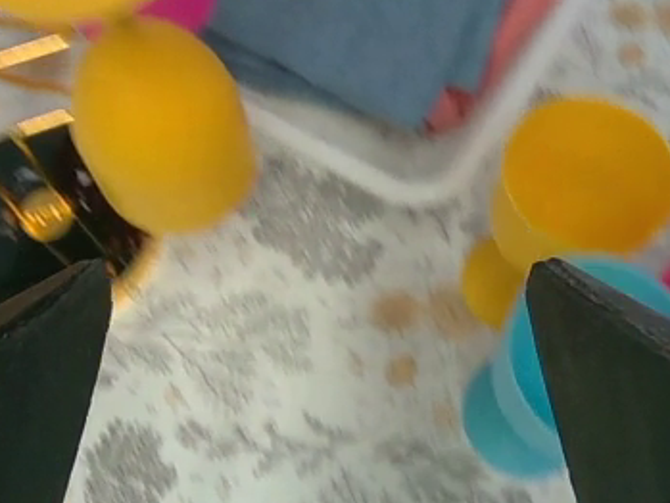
In terms of distance from the camera, by what margin does the point at (298, 306) exceed the point at (192, 119)?
19.4 centimetres

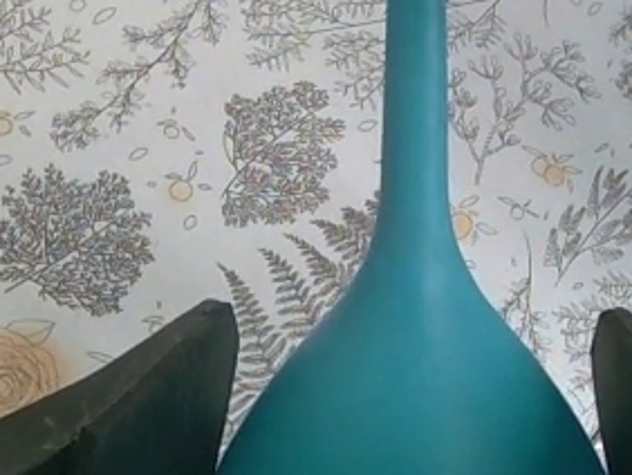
In terms of distance from the camera, by what margin does the point at (106, 283) exceed the point at (420, 66)?
23.5 centimetres

